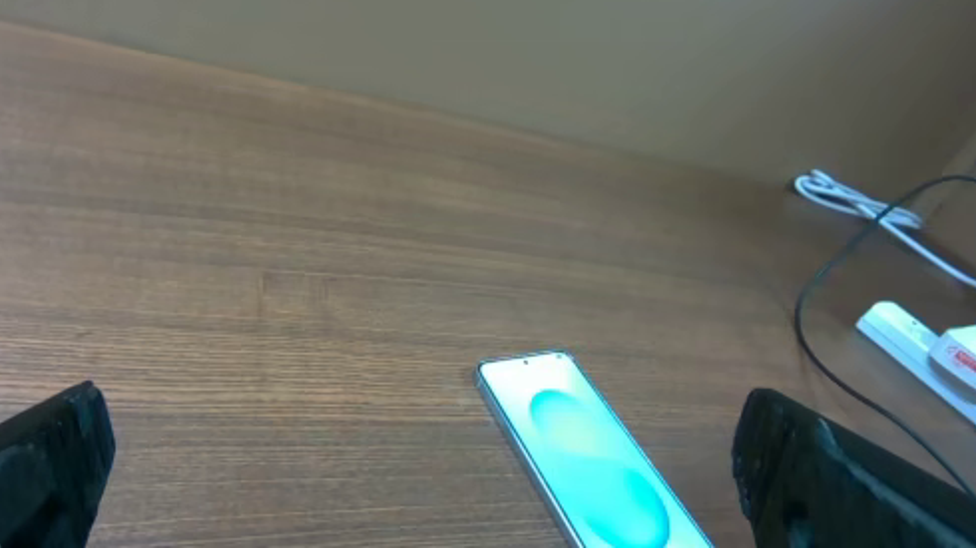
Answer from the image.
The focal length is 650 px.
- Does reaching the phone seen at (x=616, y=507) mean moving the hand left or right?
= right
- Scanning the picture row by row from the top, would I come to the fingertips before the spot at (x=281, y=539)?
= yes
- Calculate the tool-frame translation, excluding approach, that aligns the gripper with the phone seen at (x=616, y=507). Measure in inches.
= right: 3.5, down: 7.9
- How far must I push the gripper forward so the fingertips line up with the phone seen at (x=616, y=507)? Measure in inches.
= 5.5
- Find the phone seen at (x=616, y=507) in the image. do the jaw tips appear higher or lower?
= higher
